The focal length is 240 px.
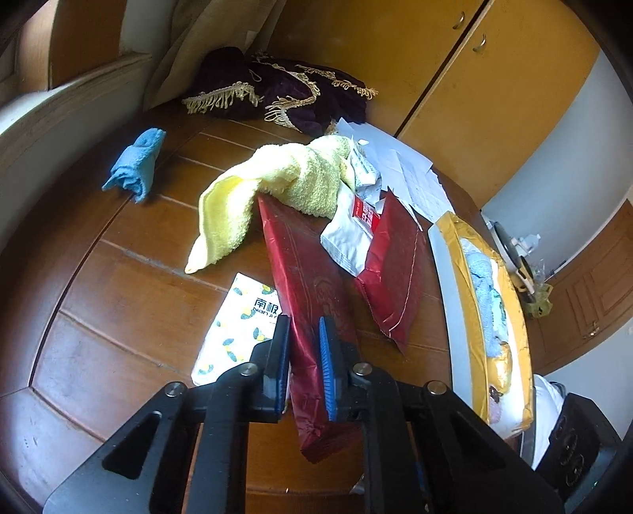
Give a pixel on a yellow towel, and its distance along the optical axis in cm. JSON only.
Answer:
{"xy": [277, 186], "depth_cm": 17.3}

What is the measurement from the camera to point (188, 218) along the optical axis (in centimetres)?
18.1

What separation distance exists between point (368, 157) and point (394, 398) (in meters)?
0.41

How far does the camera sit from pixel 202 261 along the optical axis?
15.4cm

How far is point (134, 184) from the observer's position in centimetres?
16.1

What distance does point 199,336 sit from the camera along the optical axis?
136 millimetres

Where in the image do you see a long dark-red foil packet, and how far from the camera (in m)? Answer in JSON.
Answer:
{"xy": [301, 277], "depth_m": 0.136}

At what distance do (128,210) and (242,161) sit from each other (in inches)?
5.34

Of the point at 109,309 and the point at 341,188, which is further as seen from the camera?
the point at 341,188

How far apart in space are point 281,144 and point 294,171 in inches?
6.27

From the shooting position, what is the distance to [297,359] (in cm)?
10.2

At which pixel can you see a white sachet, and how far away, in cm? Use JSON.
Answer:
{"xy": [352, 237], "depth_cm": 19.8}

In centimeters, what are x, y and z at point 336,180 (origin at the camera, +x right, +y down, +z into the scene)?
(3.0, -7.4, 22.0)

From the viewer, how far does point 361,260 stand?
0.20m

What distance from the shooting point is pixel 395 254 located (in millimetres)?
199

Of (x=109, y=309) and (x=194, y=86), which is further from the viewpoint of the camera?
(x=194, y=86)

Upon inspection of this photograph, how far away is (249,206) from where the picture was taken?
0.17m

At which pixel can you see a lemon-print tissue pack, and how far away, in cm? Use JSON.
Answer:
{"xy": [237, 328], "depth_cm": 14.8}

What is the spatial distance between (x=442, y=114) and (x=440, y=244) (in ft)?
1.46

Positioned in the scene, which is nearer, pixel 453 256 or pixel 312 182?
pixel 312 182

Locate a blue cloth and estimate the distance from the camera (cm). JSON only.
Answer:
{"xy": [137, 166], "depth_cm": 15.0}

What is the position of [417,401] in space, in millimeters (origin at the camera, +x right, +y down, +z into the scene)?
(38, 48, 65)
